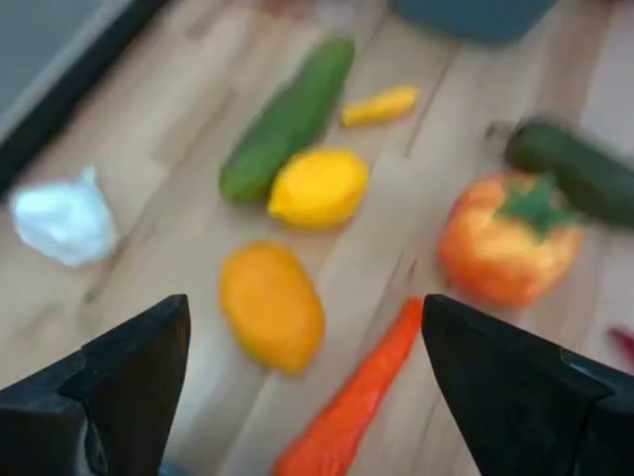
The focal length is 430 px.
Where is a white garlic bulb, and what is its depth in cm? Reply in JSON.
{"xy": [66, 220], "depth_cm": 25.5}
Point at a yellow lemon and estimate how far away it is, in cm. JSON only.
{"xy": [318, 188], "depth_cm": 27.0}
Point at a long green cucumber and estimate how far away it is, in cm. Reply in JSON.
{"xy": [287, 118], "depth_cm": 29.2}
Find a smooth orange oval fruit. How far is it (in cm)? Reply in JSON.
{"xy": [272, 304], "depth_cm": 23.3}
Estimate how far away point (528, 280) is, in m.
0.240
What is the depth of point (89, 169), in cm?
31.5
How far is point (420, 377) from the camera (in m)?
0.268
